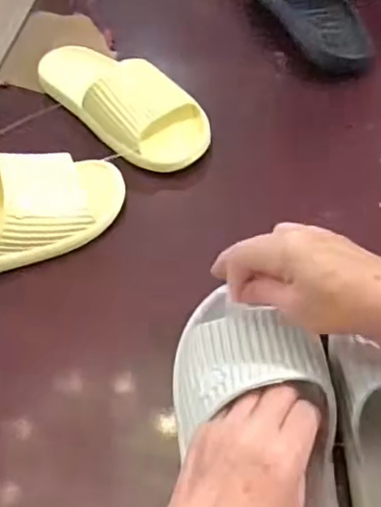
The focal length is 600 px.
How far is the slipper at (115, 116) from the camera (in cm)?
66.6
